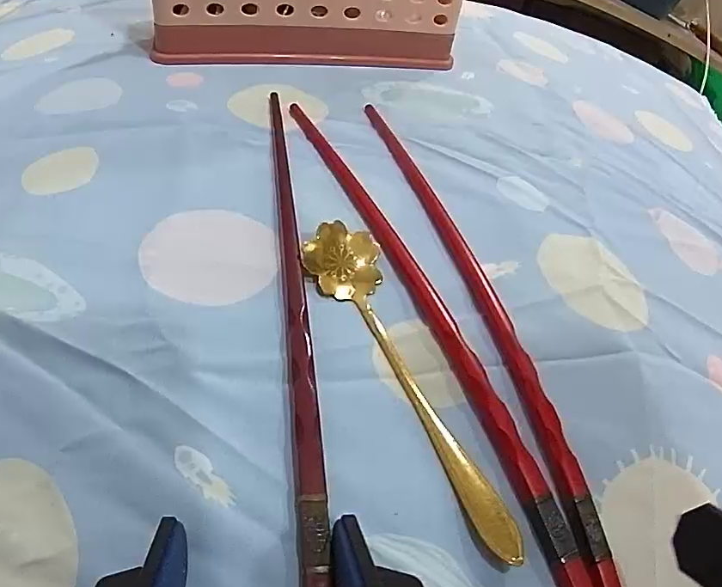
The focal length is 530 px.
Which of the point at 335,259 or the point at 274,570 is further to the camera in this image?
the point at 335,259

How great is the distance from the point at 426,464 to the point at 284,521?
0.042 meters

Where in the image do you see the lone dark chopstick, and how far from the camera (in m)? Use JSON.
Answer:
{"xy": [292, 316], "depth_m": 0.161}

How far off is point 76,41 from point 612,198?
0.332 m

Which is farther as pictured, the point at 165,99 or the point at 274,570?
the point at 165,99

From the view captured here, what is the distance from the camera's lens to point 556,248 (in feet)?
0.692

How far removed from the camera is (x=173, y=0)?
0.246 m

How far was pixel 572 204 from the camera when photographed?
23.6 cm

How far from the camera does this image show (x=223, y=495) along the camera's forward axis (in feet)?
0.395

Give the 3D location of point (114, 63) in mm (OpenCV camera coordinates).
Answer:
(-134, -142, 265)

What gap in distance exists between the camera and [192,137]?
8.58 inches

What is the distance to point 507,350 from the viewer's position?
0.548 feet

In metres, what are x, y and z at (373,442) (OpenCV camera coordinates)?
(0.004, 0.040, 0.139)

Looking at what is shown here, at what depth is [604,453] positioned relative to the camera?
15.2 centimetres

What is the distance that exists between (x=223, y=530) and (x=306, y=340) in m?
0.061

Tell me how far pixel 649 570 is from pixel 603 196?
18.1cm

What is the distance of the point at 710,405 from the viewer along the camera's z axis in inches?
6.95

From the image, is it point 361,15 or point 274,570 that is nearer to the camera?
point 274,570
